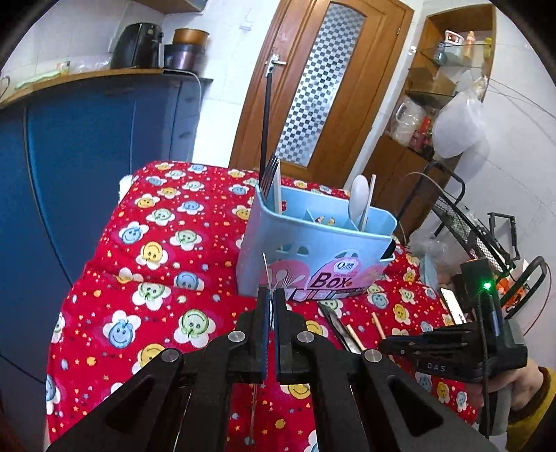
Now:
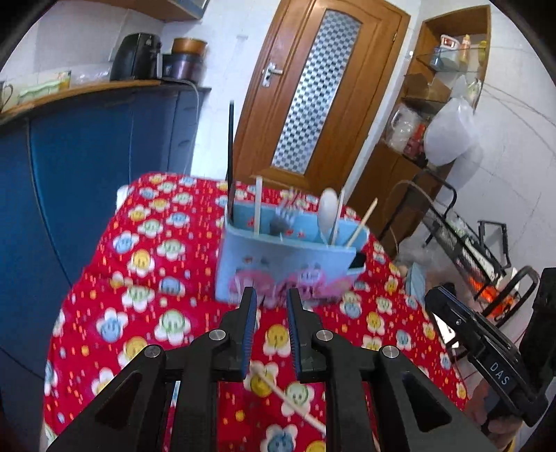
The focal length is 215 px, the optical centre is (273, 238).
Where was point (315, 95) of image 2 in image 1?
[319, 87]
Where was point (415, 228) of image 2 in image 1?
[423, 221]
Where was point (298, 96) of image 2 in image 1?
[301, 87]
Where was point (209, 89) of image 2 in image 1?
[211, 80]
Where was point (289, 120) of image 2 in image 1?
[292, 112]
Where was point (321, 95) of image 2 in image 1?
[325, 86]
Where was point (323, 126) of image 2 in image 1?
[326, 118]
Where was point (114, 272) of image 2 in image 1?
[121, 267]
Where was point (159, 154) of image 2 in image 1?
[160, 145]
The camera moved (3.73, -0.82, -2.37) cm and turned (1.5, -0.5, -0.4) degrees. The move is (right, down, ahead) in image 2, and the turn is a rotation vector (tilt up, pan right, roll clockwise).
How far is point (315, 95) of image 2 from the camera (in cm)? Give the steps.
Match in image 1: (319, 87)
Lens distortion: too large to triangulate
Estimated depth ≈ 115.8 cm
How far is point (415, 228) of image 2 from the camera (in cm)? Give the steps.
Match in image 1: (423, 221)
Lens distortion: too large to triangulate
Estimated depth ≈ 72.8 cm
